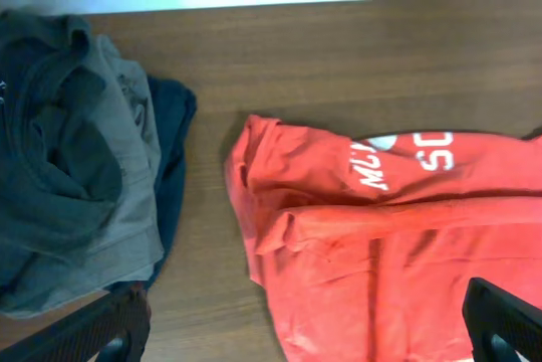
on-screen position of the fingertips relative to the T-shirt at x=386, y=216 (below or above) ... below
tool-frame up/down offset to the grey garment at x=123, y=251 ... 13.4 centimetres down
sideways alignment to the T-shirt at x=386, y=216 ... 9.7 centimetres right
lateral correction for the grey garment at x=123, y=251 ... left
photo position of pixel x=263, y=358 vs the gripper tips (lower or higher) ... lower
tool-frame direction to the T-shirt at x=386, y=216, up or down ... down
